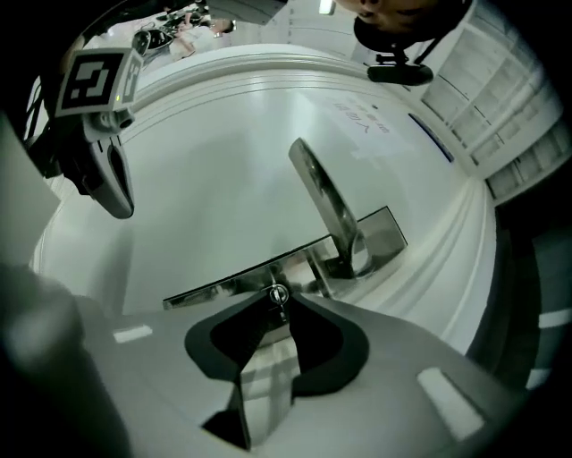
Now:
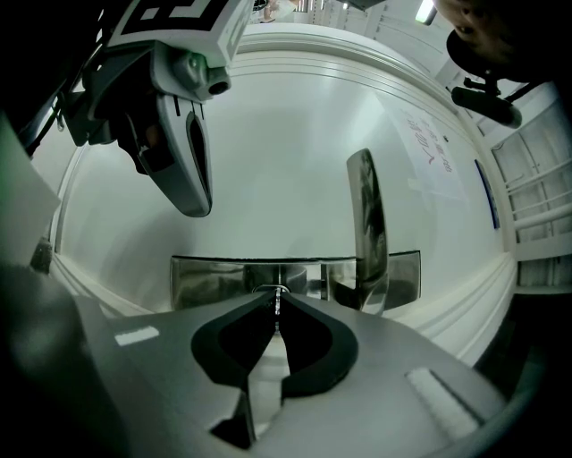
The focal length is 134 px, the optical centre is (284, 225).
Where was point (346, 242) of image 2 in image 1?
[316, 224]
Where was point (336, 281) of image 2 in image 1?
[323, 259]
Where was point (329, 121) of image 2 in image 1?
[266, 128]
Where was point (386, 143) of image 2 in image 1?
[321, 129]
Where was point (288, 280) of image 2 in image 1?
[280, 276]
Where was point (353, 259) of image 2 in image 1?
[328, 237]
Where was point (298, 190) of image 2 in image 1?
[258, 196]
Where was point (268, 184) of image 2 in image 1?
[230, 200]
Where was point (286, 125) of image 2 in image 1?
[229, 145]
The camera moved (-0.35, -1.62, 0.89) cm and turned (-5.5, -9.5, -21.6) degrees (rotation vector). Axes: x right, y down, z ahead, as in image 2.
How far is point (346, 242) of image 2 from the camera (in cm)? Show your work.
Same point in image 1: (316, 224)
Lens distortion: small
Without the rotation = (316, 224) rotated by (5.5, 9.5, 21.6) degrees = (341, 228)
Parallax in y = 228 - 242 = -14 px
Pixels from centre = 228 - 225 = 3 px
Depth = (focal length * move down - pixels from centre * move ahead) / parallax = (134 * (-1.62) - 3 * 0.89) / (-14) = (-217.08 - 2.67) / (-14) = -219.75 / (-14) = 15.7 cm
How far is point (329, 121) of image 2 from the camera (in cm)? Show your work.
Same point in image 1: (266, 128)
Lens distortion: too large to triangulate
Depth by eye ≈ 18.7 cm
